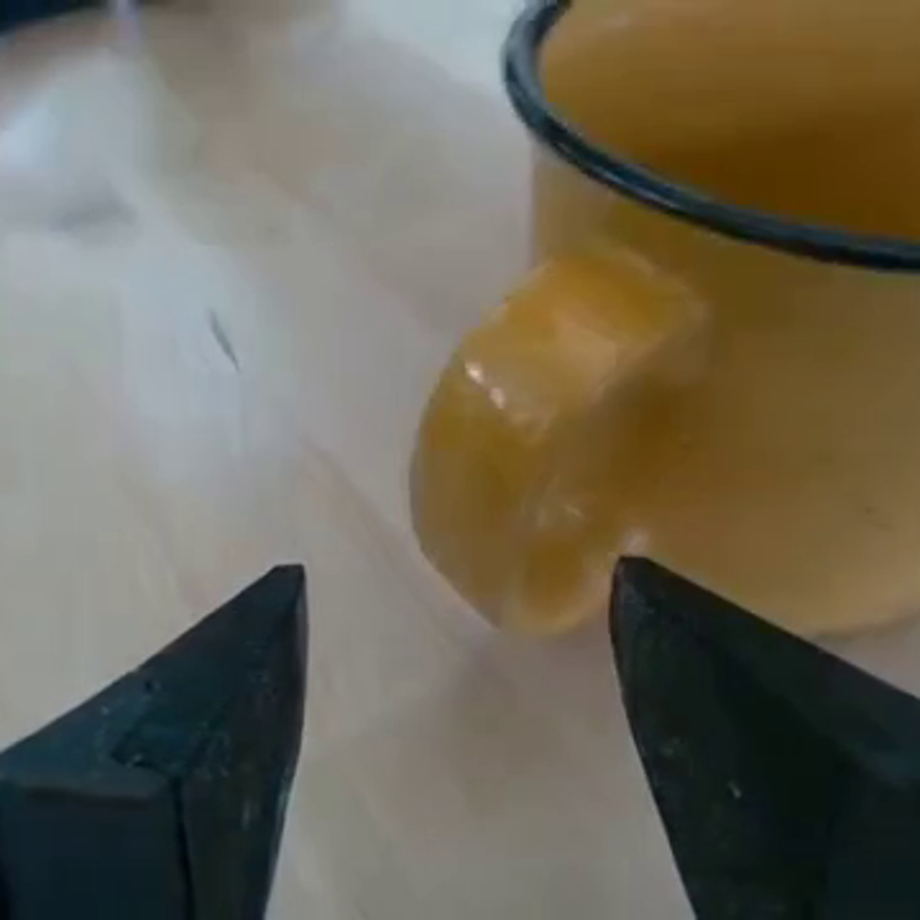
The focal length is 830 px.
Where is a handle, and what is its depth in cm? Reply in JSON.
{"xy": [583, 346], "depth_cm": 11.5}
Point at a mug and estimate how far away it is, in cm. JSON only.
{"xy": [870, 195], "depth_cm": 17.3}
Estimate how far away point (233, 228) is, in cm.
27.7
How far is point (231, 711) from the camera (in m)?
0.065
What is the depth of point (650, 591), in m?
0.090
